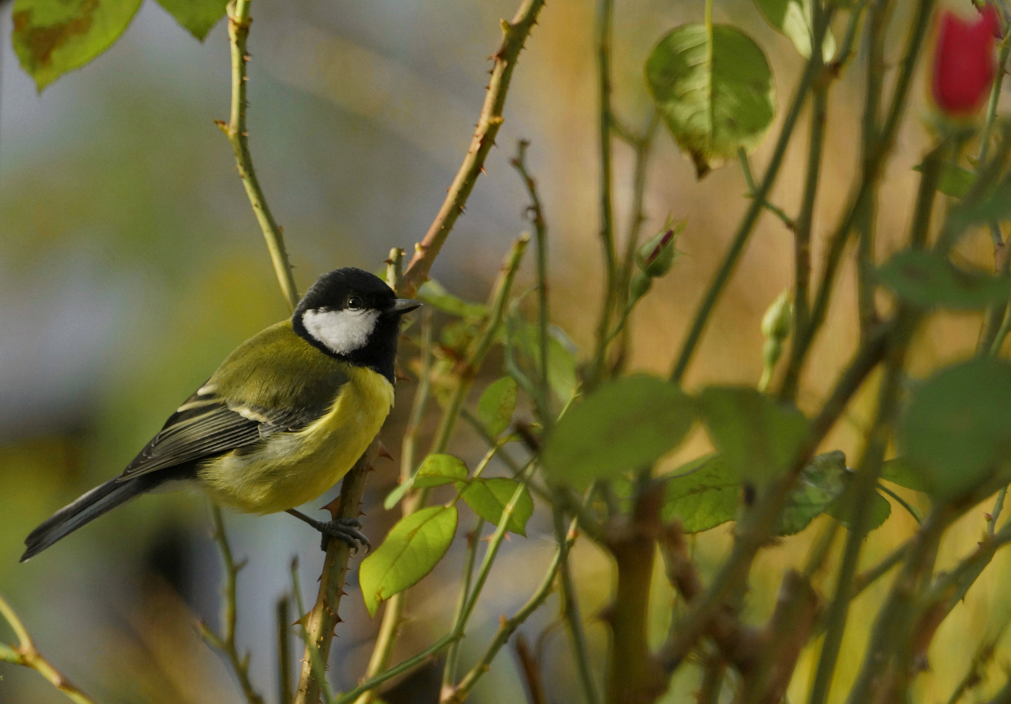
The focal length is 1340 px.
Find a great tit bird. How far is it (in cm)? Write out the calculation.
Position in the image: (273, 414)
Edges: (21, 559), (418, 304)
Size in pixels = sqrt((418 - 21)^2 + (559 - 304)^2) = 472 px
True size: about 13.0 cm
Depth = focal length * true size / size in pixels = 1340 * 13.0 / 472 = 36.9 cm
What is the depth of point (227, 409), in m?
0.37
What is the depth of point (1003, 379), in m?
0.16
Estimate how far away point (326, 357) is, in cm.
38.0
